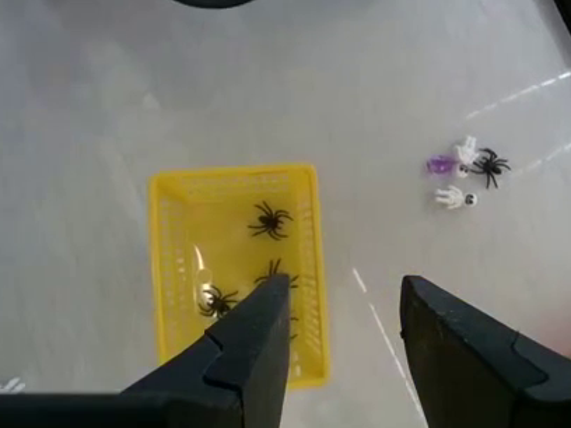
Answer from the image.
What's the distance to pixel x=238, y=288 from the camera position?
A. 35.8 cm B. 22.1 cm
A.
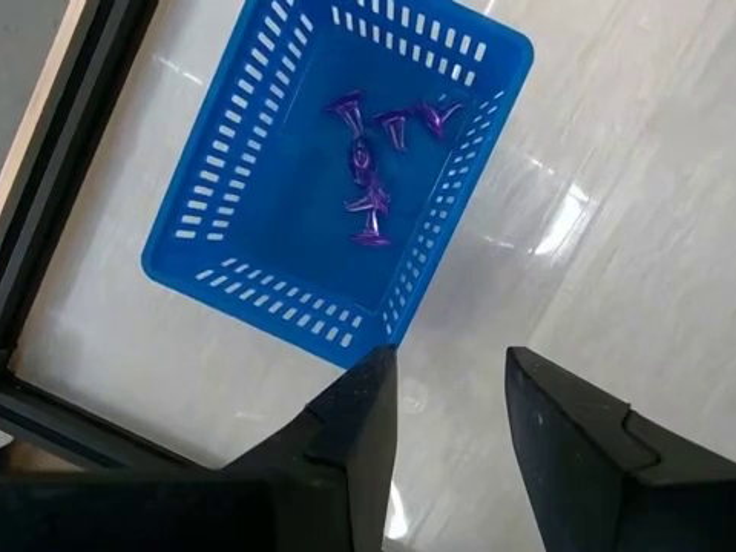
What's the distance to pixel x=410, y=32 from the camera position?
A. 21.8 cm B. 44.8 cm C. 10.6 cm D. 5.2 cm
A.
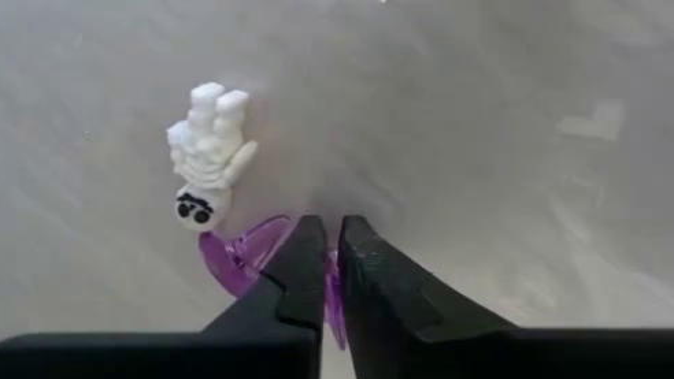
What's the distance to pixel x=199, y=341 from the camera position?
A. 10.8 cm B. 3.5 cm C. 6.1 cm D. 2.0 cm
B.
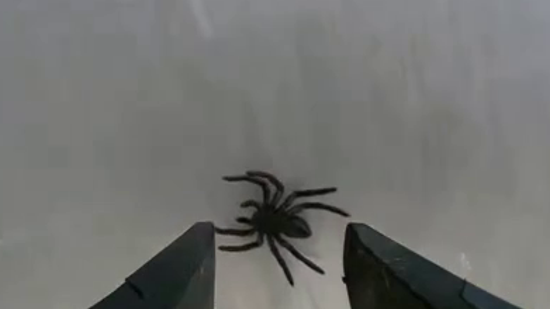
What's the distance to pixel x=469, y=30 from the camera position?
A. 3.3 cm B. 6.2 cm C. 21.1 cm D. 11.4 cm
D.
